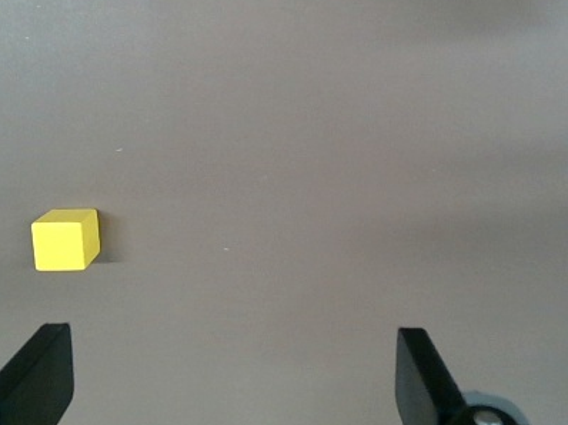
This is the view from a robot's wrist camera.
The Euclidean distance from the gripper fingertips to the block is 413mm.
